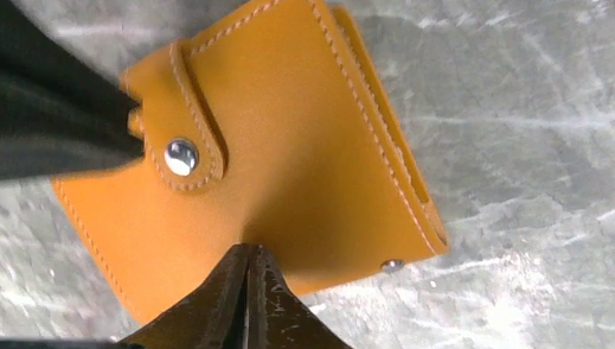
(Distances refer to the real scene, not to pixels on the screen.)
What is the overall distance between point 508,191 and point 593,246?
0.026 metres

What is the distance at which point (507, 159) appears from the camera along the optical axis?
136 mm

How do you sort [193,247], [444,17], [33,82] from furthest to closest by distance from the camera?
[193,247], [444,17], [33,82]

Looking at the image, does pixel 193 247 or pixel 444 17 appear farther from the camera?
pixel 193 247

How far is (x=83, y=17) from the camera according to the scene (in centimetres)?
15.6

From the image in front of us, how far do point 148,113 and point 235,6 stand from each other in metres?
0.038

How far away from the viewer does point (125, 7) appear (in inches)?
5.96

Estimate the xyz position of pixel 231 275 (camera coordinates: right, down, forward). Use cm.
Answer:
(-1.7, 2.3, 11.2)

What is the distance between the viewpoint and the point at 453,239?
5.80 inches

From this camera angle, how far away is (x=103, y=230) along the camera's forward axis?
0.516 feet

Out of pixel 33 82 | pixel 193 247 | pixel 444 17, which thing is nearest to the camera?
pixel 33 82

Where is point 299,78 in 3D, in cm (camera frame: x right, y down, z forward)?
(-0.2, -2.3, 12.8)

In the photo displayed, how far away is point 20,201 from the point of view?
19.0 centimetres

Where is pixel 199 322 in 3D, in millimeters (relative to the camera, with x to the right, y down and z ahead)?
(-19, 25, 86)

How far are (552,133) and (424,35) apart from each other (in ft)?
0.131

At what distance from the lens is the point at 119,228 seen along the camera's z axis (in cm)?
15.6

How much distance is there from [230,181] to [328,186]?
1.08 inches

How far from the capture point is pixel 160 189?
0.482 feet

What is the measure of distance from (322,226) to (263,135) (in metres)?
0.029

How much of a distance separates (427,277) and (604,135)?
59mm

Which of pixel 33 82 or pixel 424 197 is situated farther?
pixel 424 197

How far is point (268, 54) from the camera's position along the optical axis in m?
0.128

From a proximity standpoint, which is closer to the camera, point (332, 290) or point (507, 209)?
point (507, 209)
